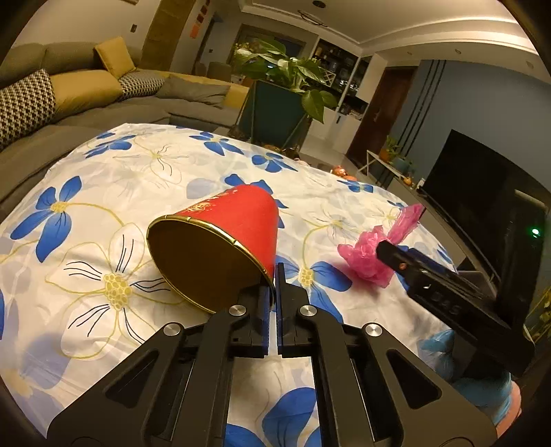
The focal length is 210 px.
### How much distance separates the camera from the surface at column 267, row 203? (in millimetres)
I'd say 144 millimetres.

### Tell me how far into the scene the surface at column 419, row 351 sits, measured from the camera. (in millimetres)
136 millimetres from the camera.

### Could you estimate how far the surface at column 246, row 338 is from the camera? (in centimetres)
Close to 6.8 centimetres.

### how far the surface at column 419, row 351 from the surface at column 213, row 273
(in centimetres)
roughly 20.4 centimetres

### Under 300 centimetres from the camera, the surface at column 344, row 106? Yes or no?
No.

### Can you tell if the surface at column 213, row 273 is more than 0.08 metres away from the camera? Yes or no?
Yes.

